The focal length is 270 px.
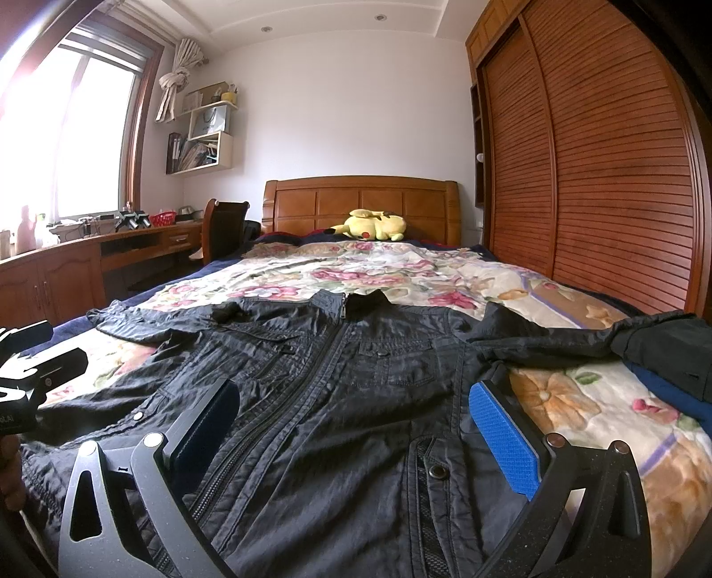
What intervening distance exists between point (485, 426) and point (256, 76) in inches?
101.98

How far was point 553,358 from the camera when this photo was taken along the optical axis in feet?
0.980

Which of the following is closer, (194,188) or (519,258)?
(519,258)

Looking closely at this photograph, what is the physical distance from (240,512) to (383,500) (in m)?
0.083

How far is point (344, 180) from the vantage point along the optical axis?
1.833m

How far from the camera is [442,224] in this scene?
1.848 m

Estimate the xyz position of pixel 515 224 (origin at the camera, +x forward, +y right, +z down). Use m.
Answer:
(1.264, 0.859, -0.443)

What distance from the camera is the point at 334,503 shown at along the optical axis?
13.2 cm

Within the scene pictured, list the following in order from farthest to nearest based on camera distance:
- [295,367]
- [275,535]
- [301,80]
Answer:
[301,80] → [295,367] → [275,535]

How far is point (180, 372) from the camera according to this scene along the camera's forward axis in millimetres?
294

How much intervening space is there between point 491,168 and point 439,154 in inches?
18.15

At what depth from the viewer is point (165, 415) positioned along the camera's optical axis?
0.216 metres

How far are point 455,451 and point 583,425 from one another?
0.154 m

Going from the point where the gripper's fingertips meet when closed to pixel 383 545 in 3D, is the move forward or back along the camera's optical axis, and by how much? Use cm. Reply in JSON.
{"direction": "back", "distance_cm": 2.5}

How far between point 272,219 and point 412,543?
6.613ft

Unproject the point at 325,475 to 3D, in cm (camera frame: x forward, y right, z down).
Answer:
(15.3, -1.6, 10.2)

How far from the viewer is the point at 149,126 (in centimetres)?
132.4

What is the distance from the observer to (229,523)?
0.113 m

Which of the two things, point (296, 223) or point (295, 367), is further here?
point (296, 223)

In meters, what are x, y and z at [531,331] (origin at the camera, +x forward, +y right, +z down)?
(0.362, 0.269, 0.035)

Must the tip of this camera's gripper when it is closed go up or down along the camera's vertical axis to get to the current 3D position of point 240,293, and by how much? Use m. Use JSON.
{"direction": "up", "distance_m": 0.083}

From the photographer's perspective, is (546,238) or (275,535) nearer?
(275,535)

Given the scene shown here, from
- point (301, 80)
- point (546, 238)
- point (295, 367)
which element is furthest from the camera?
point (301, 80)

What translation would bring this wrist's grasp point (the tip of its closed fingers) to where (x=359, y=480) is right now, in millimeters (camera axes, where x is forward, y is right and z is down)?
(20, 4, 67)

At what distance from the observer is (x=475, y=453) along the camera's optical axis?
0.565ft

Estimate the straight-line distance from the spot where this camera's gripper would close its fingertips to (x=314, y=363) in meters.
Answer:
0.221

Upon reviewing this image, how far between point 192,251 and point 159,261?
0.882 ft
